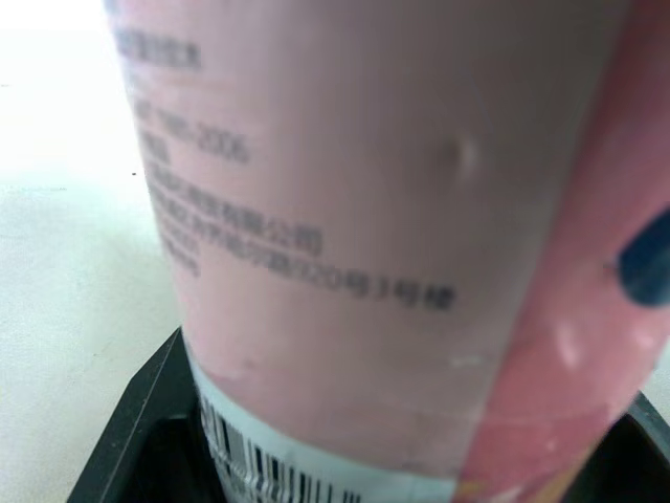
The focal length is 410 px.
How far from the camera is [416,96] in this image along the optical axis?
4.0cm

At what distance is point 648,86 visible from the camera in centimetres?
4.3

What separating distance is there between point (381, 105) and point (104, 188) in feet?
0.488

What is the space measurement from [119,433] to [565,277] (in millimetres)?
66

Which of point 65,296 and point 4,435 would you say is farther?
point 65,296

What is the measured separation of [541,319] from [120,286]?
0.112 meters

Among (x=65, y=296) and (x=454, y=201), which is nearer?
(x=454, y=201)

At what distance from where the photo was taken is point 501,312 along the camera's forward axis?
0.049 m

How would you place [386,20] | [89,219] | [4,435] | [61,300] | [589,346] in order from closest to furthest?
[386,20], [589,346], [4,435], [61,300], [89,219]

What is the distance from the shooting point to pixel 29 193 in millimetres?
150

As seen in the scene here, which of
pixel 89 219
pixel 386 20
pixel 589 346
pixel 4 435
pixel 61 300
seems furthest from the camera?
pixel 89 219

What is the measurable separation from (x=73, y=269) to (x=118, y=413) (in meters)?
0.079

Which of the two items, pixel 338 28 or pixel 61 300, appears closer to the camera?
pixel 338 28

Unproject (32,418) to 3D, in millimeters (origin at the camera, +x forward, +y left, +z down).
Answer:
(89, 67, 37)

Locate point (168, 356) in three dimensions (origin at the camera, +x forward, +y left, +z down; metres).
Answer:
(0.072, 0.030, 0.019)

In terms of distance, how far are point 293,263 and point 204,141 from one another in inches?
0.66

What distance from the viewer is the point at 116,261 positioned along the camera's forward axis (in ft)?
0.418

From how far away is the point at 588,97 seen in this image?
0.043 metres

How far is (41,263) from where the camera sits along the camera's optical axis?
0.124 m

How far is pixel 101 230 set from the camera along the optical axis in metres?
0.138

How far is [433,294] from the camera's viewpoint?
4.6cm

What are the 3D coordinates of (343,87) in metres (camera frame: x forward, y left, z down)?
(0.040, -0.001, -0.016)

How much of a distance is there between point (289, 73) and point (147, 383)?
0.054 meters
